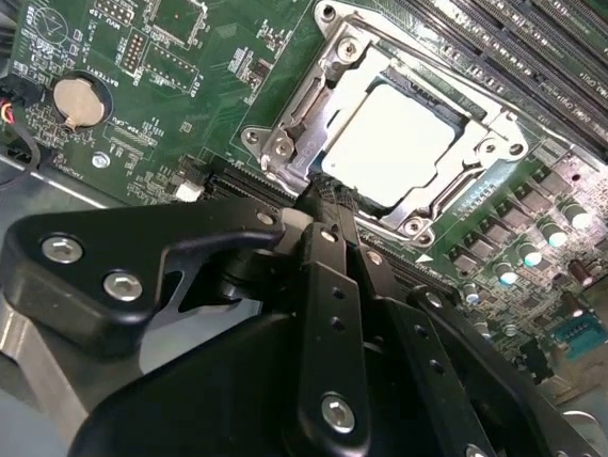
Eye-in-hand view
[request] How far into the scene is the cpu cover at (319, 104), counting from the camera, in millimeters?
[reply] 162
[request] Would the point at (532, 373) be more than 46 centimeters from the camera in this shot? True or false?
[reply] False.
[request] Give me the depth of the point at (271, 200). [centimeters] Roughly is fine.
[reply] 19
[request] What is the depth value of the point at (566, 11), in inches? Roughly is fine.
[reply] 6
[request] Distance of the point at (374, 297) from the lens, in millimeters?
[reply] 106
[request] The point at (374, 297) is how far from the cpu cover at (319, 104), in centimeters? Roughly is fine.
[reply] 9
